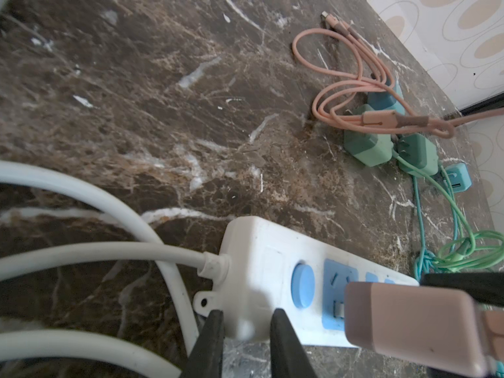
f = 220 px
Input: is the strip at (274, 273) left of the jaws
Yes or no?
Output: No.
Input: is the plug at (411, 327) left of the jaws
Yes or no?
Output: No.
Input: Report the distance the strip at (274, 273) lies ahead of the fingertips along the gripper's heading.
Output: 17 mm.
